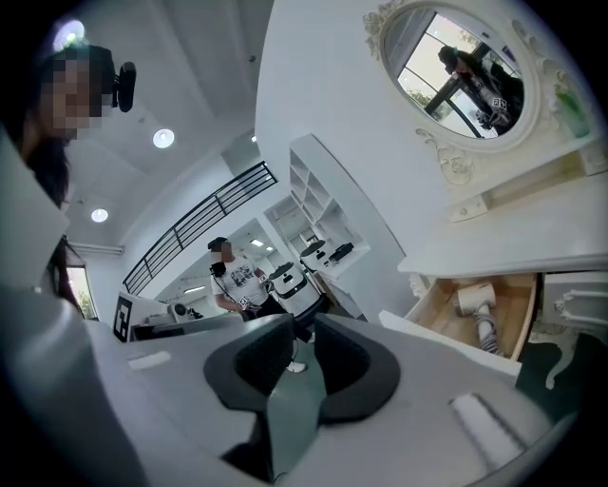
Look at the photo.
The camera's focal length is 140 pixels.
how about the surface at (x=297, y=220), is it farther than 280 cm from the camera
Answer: yes
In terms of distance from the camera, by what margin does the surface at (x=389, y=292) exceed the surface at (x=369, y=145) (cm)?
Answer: It's 29.6 cm deeper.
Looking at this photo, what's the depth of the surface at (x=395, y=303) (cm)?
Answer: About 101.5 cm from the camera.
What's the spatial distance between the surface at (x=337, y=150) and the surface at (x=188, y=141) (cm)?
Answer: 408.9 cm or so.
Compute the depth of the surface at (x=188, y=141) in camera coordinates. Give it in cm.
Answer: 259.9 cm from the camera.
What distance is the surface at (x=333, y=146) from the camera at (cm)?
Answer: The surface at (x=333, y=146) sits about 101.2 cm away.
